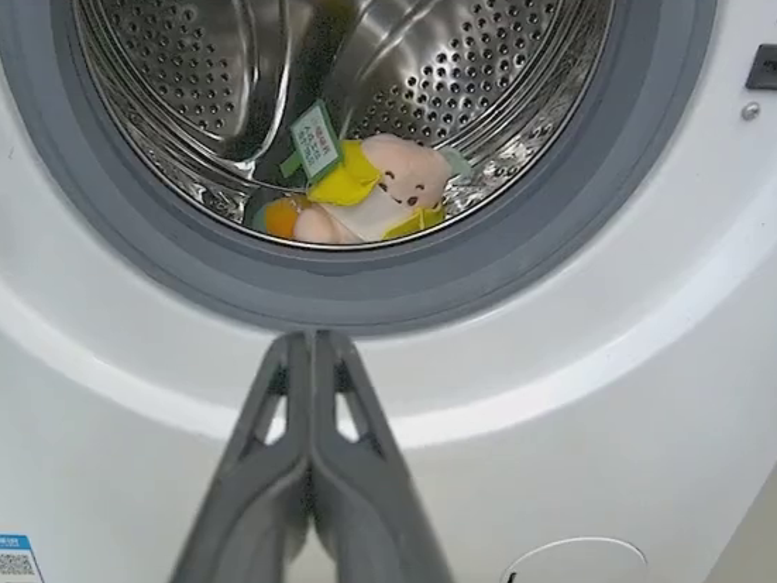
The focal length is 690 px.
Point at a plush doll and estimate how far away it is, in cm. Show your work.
Location: (374, 198)
Edges: (259, 210), (464, 171)
Size in pixels = sqrt((464 - 259)^2 + (210 - 171)^2) = 209 px
True size: about 16.6 cm
Depth = focal length * true size / size in pixels = 690 * 16.6 / 209 = 54.8 cm
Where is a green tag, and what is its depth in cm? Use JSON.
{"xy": [325, 148], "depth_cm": 51.3}
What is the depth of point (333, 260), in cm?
47.6
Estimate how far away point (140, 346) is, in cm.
43.4
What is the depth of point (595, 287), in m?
0.408
